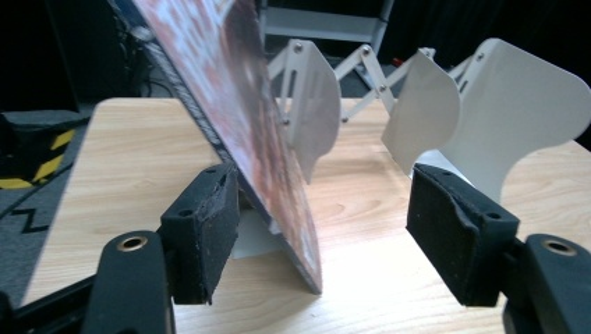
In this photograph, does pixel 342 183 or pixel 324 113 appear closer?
pixel 324 113

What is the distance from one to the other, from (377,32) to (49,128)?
5.834 ft

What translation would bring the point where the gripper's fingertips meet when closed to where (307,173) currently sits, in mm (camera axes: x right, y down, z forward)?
(3, -1, 230)

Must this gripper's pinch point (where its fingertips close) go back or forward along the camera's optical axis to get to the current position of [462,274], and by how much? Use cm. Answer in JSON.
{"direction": "back", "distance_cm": 4.2}

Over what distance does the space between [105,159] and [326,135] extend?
26.1 cm

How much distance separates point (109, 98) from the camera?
138.0cm

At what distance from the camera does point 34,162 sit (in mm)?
1078

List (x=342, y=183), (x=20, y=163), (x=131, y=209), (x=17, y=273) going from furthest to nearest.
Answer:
1. (x=20, y=163)
2. (x=17, y=273)
3. (x=342, y=183)
4. (x=131, y=209)

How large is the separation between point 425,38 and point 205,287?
2.658m

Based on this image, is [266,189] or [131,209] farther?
[131,209]

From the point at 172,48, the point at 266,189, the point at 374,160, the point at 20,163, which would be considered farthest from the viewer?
the point at 20,163

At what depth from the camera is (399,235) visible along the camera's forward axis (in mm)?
336

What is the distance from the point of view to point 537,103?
330mm

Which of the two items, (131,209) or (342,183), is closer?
(131,209)

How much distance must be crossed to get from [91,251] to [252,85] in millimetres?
208

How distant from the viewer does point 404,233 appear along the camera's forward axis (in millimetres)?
340

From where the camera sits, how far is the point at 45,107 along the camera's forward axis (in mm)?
1094

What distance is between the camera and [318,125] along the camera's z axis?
300 mm

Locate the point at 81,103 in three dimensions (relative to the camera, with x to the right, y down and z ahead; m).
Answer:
(-0.970, -0.290, 1.358)

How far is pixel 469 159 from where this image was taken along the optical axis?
41.7 centimetres

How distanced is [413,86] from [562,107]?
5.82 inches

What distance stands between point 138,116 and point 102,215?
169 mm

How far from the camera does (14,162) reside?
1.061m

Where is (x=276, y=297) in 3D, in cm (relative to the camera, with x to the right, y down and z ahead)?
(-1.7, 11.5, 26.6)

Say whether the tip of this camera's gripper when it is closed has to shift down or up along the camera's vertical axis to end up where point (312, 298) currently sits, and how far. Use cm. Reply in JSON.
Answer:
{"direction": "down", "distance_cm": 11.0}

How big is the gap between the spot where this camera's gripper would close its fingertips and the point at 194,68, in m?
0.069

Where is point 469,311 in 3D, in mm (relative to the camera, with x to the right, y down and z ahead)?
(164, 136, 283)
